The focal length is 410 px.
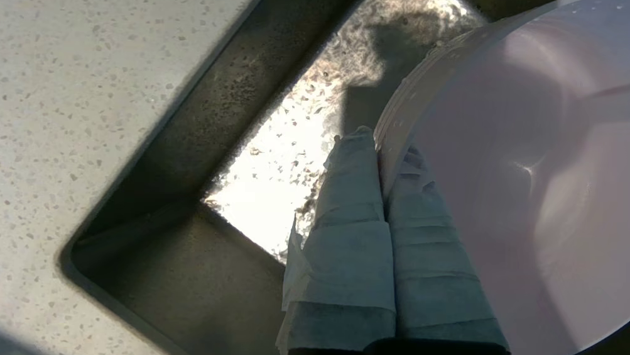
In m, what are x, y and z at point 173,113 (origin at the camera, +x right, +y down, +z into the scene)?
(-0.088, -0.040, 0.257)

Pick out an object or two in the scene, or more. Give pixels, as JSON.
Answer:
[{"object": "pale pinkish-white cup", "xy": [562, 180]}]

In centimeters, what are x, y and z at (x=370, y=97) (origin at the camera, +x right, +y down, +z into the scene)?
(6.4, -9.1, 45.8)

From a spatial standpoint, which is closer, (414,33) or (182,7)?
(182,7)

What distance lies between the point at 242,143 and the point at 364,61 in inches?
6.45

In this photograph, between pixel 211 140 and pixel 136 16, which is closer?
pixel 136 16

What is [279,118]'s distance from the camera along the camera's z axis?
1.490ft

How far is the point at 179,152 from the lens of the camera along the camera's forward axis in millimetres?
318

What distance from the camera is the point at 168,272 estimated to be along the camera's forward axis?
344mm

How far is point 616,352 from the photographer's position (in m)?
0.435

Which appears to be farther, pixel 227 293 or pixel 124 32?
pixel 227 293

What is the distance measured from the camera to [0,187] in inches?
10.17

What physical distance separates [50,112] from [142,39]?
2.82 inches

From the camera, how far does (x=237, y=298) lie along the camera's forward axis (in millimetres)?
384

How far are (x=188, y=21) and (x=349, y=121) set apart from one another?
24.7 cm

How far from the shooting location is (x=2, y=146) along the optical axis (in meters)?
0.254

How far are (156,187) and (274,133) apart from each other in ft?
0.525

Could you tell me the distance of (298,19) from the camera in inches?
13.24
